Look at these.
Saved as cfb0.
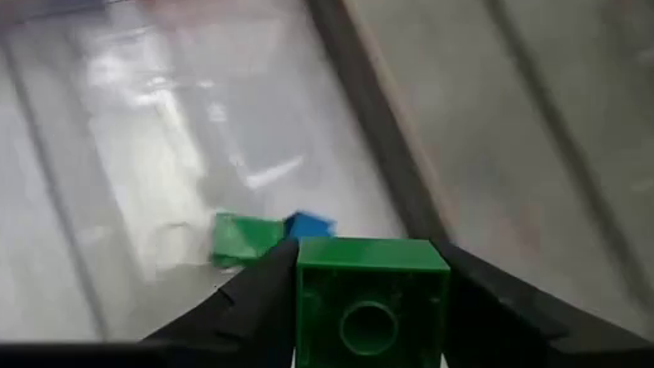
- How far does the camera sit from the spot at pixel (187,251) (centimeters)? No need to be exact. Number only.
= 21
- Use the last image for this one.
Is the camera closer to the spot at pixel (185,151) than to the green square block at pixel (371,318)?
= No
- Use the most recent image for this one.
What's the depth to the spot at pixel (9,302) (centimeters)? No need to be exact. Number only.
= 18
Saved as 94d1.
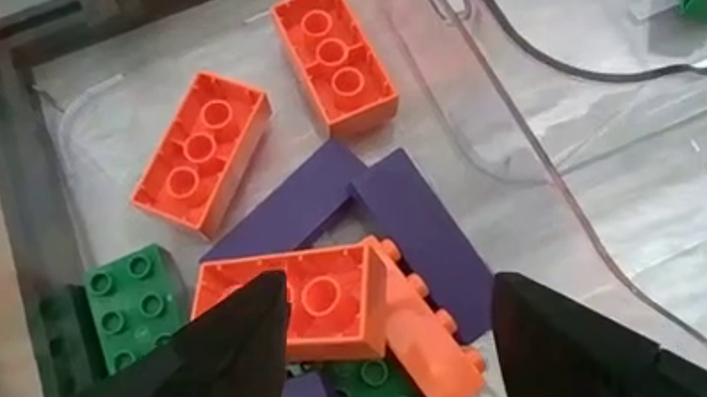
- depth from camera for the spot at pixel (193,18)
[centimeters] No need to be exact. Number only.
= 28
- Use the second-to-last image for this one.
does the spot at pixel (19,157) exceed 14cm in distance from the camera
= Yes
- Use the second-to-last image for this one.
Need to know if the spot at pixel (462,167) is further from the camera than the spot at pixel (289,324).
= Yes
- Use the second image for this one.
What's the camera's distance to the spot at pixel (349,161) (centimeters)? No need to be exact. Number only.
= 24
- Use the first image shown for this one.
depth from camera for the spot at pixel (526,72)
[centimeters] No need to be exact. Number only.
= 33
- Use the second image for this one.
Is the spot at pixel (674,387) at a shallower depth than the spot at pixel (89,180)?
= Yes
